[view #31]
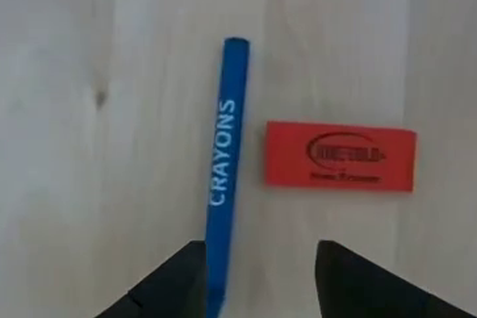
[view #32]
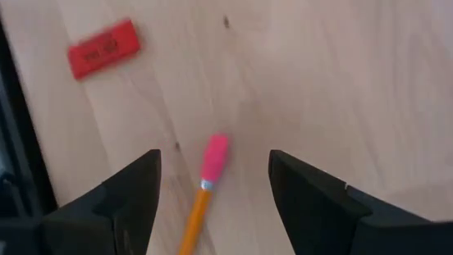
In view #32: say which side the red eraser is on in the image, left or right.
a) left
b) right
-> a) left
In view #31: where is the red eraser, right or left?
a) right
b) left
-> a) right
